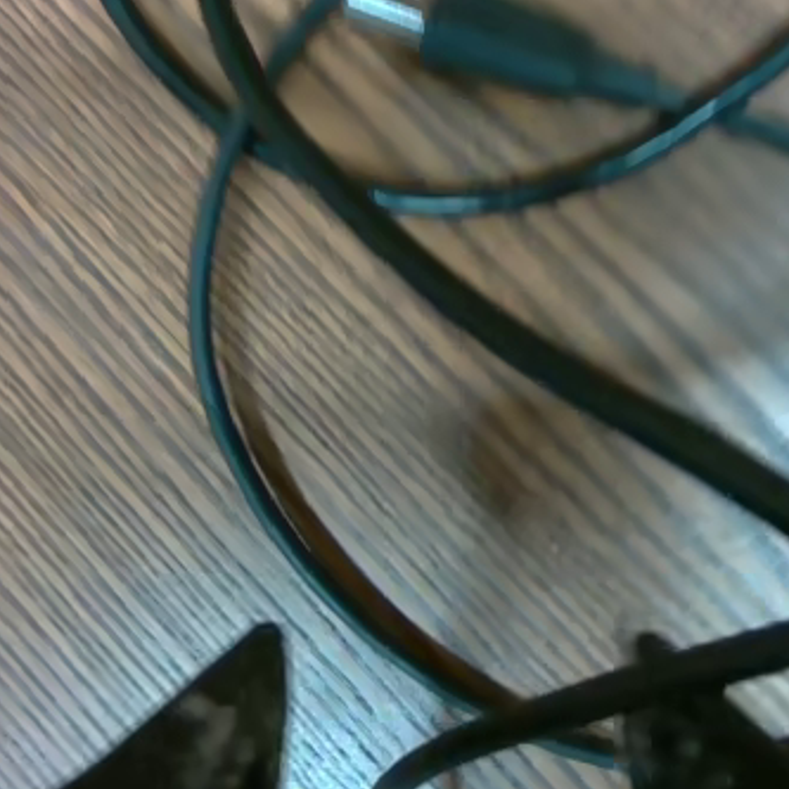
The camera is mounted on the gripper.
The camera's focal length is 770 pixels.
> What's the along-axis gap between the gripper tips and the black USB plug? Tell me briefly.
Something like 0.064 m.
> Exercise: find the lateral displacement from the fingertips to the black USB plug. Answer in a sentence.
It's 0.003 m to the right.
